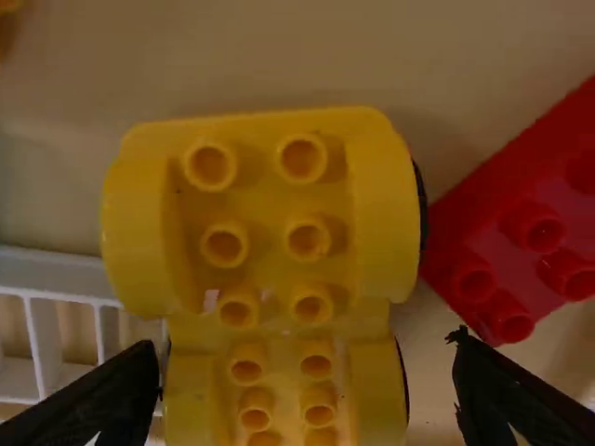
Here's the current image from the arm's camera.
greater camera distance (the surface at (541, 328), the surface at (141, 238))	surface at (541, 328)
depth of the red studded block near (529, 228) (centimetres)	7.2
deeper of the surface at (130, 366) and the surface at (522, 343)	surface at (522, 343)
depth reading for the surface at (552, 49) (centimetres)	8.0
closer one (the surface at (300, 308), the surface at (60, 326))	surface at (300, 308)
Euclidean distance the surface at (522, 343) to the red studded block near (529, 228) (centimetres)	5.9
